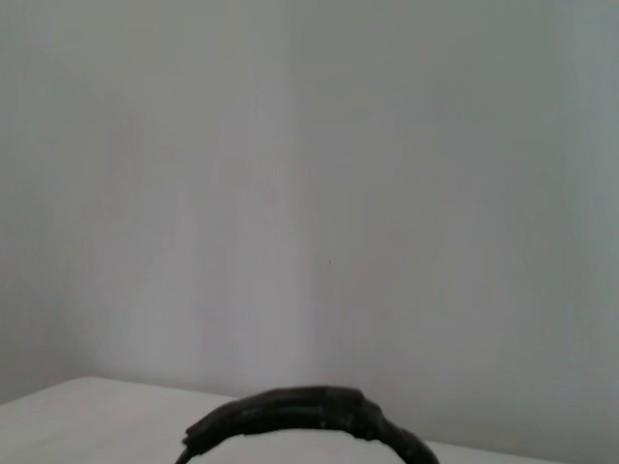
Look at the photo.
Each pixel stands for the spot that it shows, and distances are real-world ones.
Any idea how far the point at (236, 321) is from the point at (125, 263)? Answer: Roughly 19.4 centimeters in a straight line.
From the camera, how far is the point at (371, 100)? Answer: Somewhere near 52.8 centimeters.
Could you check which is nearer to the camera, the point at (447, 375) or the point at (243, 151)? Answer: Should be the point at (447, 375).
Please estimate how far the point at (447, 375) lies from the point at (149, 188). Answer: Close to 41.4 centimeters.
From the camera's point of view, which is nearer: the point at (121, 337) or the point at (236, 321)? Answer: The point at (236, 321), it seems.
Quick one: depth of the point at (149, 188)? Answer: I'd say 71.4 centimeters.
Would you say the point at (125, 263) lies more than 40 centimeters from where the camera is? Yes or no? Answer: yes
